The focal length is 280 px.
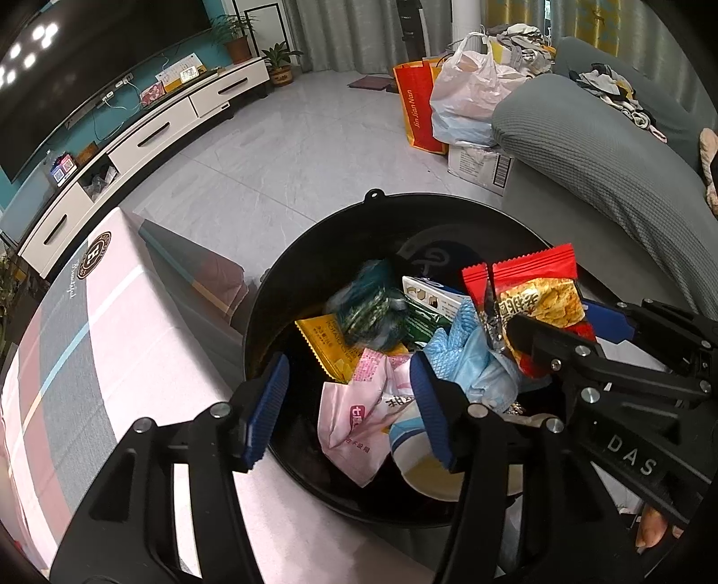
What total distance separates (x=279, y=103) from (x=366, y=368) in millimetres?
1887

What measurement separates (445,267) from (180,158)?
171.0 cm

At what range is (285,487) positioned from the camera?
0.12m

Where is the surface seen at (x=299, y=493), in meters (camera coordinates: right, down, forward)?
(-0.026, 0.110, 0.117)

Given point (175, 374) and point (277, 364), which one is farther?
point (175, 374)

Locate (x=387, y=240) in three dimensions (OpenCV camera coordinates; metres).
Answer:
(0.034, -0.042, 0.235)

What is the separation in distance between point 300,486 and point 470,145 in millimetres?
891

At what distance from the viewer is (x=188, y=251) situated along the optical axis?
470mm

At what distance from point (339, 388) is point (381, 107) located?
4.875ft

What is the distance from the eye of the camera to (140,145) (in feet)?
3.67

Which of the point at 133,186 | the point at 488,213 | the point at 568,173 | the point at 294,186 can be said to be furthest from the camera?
the point at 133,186

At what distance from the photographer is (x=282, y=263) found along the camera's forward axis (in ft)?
0.61

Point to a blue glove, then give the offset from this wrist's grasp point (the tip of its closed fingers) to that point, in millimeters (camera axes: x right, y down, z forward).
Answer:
(467,356), offset (84, 12, 46)

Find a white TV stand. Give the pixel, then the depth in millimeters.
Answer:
(157, 135), 1176 millimeters

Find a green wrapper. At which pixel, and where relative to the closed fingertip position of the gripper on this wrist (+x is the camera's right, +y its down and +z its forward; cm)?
(367, 305), offset (1.8, -2.0, 11.1)

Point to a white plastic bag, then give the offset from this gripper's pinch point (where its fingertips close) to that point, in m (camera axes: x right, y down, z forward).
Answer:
(467, 99), offset (0.329, -0.555, 0.444)

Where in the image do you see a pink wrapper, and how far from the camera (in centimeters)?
[355,418], 16.4 centimeters

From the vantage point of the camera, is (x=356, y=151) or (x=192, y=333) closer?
(x=192, y=333)

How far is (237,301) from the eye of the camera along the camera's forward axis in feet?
1.93

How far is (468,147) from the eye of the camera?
2.339ft

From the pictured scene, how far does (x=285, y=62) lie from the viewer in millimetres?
1686

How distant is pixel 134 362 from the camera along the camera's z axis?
170 mm

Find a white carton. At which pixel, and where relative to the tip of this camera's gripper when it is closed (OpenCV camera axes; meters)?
(431, 292), offset (0.075, -0.032, 0.108)
